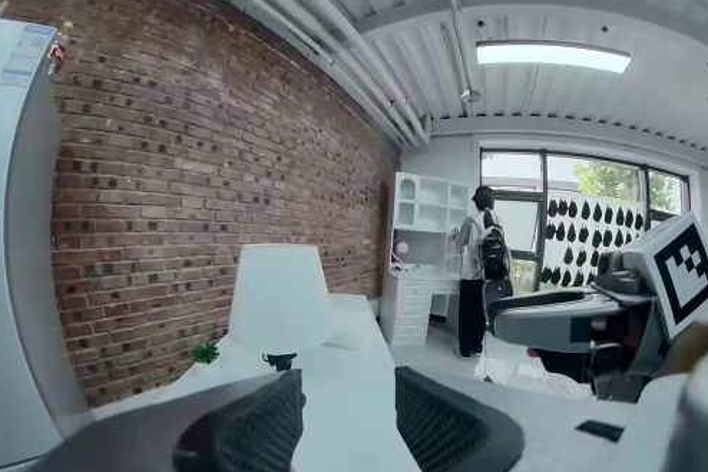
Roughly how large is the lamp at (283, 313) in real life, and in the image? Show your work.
Actual size ≈ 18.0 cm
Opposite edges: (283, 244), (283, 353)
Apparent size = 353 - 244 = 109 px
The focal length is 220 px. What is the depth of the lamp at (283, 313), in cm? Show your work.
Depth = focal length · actual size / apparent size = 220 · 18.0 / 109 = 36.3 cm
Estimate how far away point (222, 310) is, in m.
1.110
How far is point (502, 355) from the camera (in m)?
2.008
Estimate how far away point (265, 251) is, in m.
0.346
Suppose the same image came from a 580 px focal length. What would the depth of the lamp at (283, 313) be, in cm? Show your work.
Depth = focal length · actual size / apparent size = 580 · 18.0 / 109 = 95.8 cm
